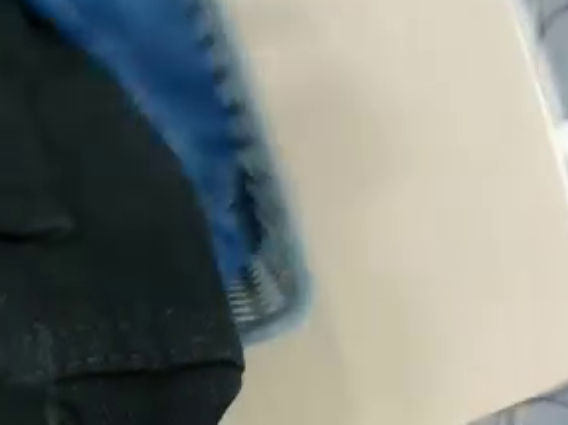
### Distance of point 305,113 from the lens?
A: 1436 mm
B: 789 mm
C: 434 mm
C

### Camera-to-point 503,303 range?
A: 467 mm
B: 898 mm
A

### how far away is point 256,64 from the camera in this shot
A: 266 mm
B: 426 mm
B

